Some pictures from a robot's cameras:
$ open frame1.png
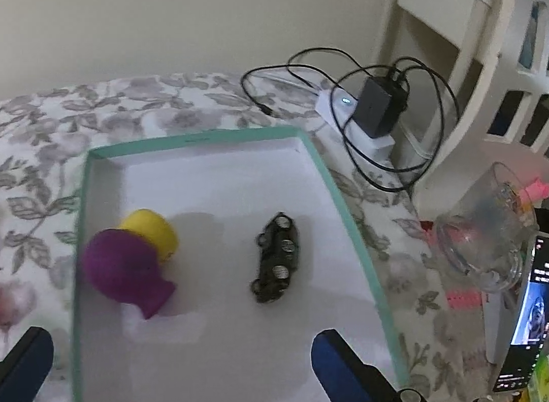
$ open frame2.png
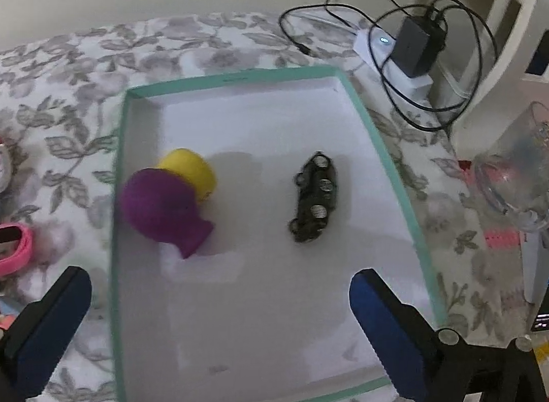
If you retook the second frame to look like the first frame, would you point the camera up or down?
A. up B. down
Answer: A
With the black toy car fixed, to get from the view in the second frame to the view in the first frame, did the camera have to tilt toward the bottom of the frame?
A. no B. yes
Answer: A
